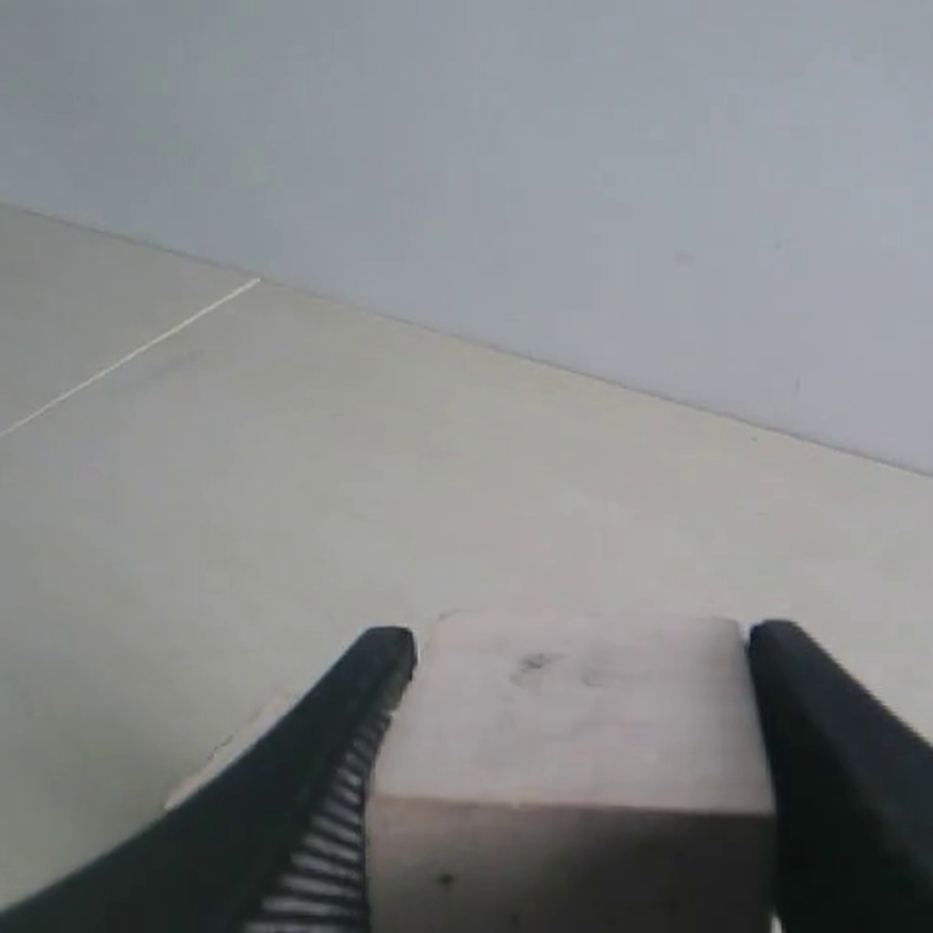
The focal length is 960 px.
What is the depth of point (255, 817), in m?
0.076
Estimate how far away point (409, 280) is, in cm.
81.6
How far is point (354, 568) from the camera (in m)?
0.625
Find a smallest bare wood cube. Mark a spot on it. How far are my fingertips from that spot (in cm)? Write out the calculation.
Where the fingertips would meet: at (580, 698), depth ≈ 12.0 cm
Smallest bare wood cube: at (574, 778), depth ≈ 9.6 cm
Ahead = object depth - fingertip depth = 9.6 - 12.0 = -2.4 cm
Right of the fingertips ≈ -0.1 cm
Down from the fingertips ≈ 0.1 cm
Distance = sqrt(ahead^2 + right^2 + down^2) = sqrt((-2.4)^2 + (-0.1)^2 + 0.1^2) = 2.4 cm
